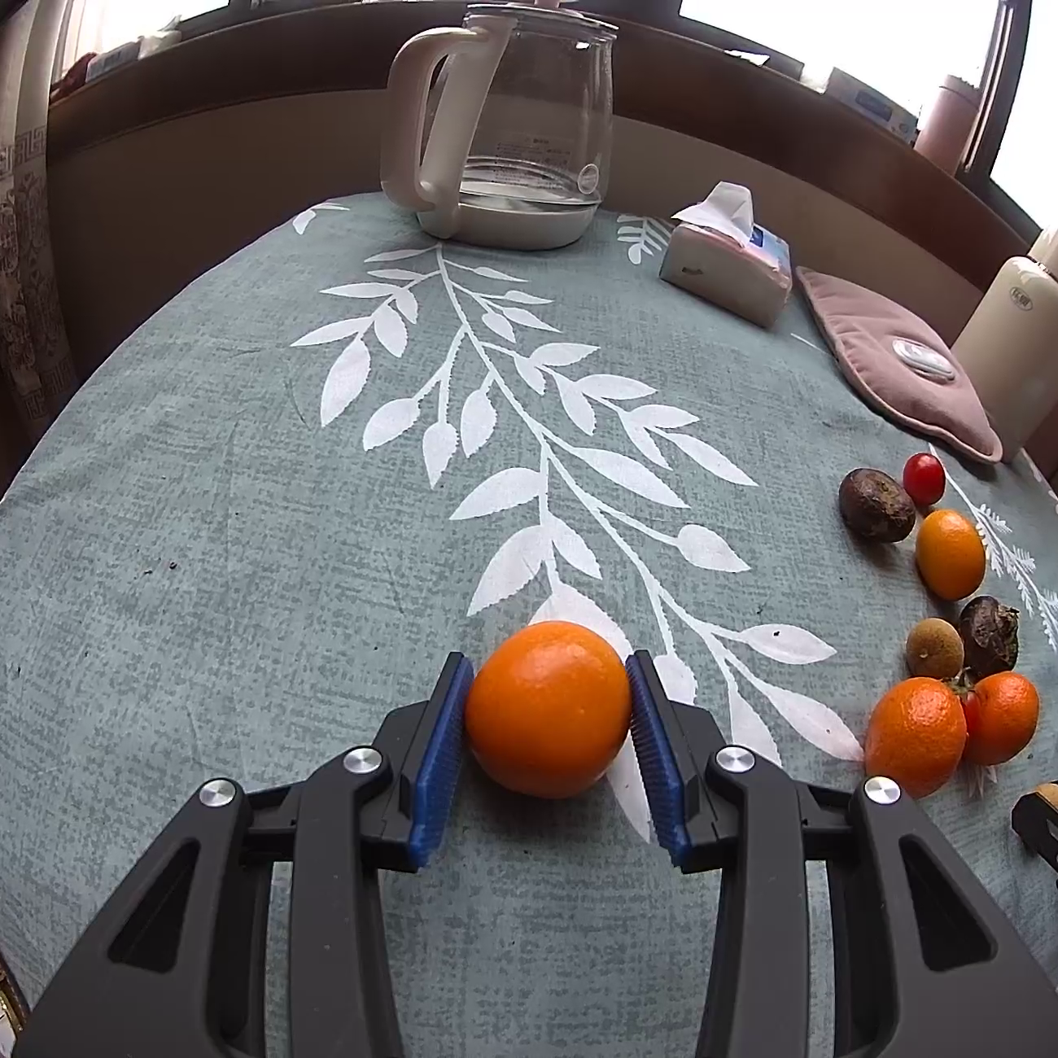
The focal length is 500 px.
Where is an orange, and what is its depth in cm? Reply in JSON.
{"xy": [548, 717], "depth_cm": 9.5}
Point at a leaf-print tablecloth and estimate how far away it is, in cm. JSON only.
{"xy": [229, 530], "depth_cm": 13.3}
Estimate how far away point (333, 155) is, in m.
0.392
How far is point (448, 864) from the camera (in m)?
0.096
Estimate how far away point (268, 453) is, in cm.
15.3
